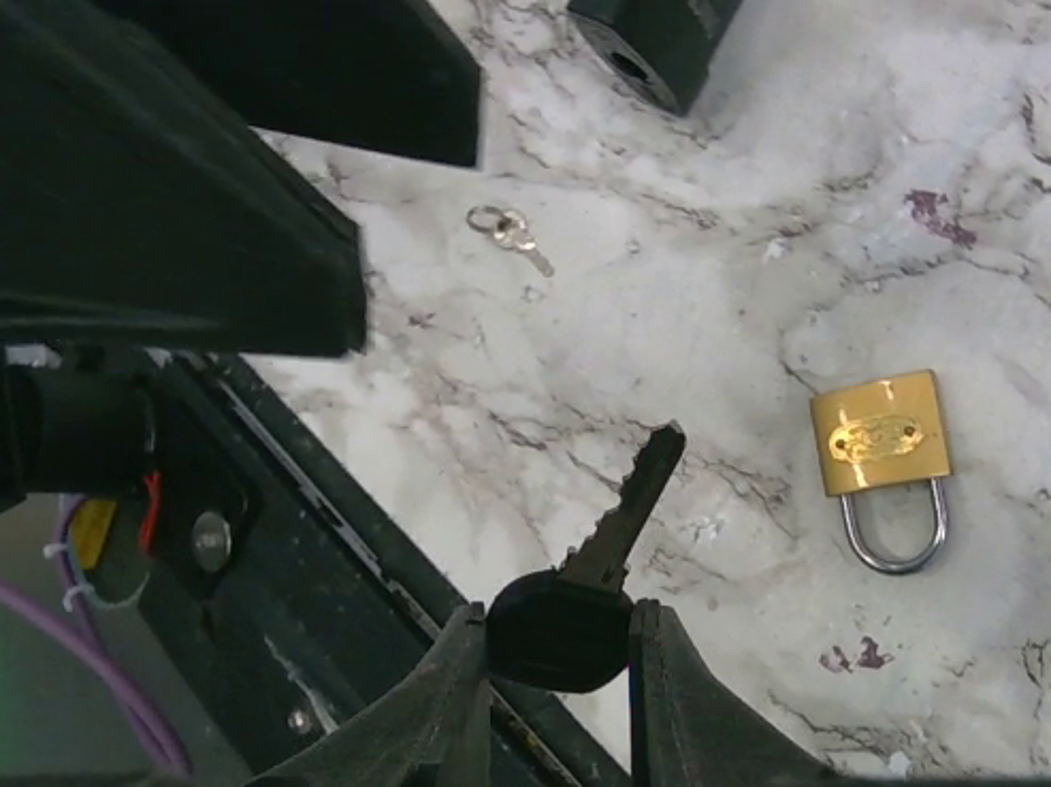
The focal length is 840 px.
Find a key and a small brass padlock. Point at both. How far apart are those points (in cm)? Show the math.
Key: pixel (559, 621), depth ≈ 14.1 cm
Small brass padlock: pixel (877, 429), depth ≈ 24.3 cm
Offset across the image ≈ 9.6 cm
Depth offset = 24.3 - 14.1 = 10.2 cm
Straight-line distance = √(offset across the image² + depth offset²) = √(9.6² + 10.2²) = 14.0 cm
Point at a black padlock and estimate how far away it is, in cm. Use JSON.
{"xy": [659, 41], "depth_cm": 25.1}
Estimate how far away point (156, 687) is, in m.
0.45
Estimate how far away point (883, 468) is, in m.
0.24
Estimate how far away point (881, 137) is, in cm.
25.2
